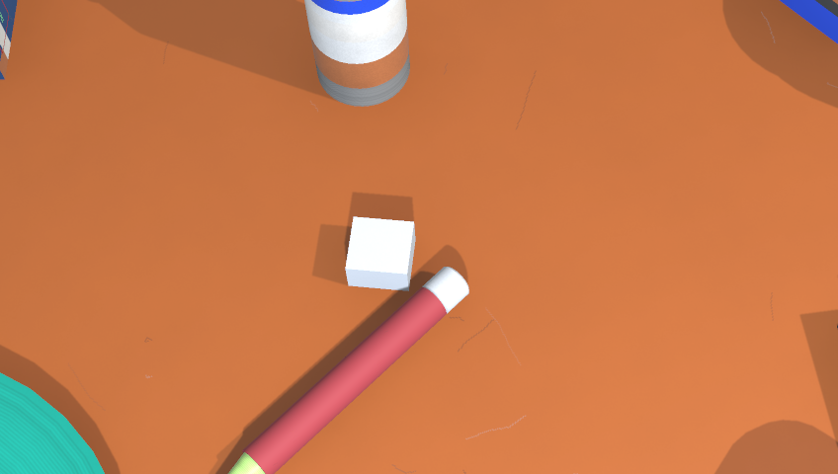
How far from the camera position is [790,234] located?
607 mm

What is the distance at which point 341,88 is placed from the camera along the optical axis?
0.636 metres

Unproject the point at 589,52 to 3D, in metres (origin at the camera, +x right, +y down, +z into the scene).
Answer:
(0.082, -0.088, 0.656)

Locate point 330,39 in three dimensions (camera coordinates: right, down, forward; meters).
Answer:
(-0.039, -0.087, 0.603)

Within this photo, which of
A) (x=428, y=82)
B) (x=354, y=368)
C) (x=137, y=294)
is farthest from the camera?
(x=428, y=82)

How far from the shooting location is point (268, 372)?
0.584m

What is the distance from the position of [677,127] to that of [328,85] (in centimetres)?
16.4

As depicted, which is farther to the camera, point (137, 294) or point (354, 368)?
point (137, 294)

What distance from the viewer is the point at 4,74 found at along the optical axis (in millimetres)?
659

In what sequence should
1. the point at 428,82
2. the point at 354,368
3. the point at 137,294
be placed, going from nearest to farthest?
the point at 354,368
the point at 137,294
the point at 428,82

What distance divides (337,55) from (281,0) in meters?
0.080

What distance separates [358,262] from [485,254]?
0.059 metres

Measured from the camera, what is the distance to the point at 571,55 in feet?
2.151

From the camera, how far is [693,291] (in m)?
0.595

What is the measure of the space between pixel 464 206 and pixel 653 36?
13.1 cm

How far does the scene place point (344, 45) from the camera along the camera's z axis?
0.604 metres

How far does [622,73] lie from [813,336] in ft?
0.508

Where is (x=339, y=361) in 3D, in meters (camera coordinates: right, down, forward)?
(-0.033, 0.052, 0.574)

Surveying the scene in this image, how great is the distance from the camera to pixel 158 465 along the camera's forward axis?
56.7cm

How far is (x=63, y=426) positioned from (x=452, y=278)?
17.2cm

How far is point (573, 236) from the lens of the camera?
61.0 cm

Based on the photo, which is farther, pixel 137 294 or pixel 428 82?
pixel 428 82
